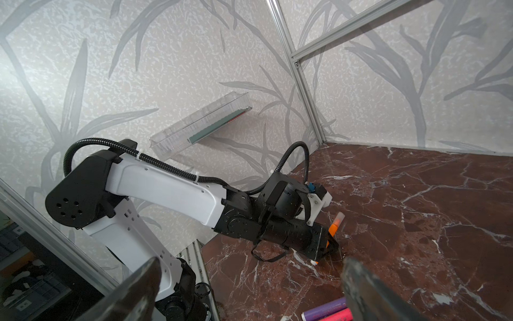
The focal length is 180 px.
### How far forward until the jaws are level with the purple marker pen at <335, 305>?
11.9 cm

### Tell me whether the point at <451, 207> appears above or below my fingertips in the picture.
above

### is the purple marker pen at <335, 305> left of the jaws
nope

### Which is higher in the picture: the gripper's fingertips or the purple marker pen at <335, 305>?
the gripper's fingertips

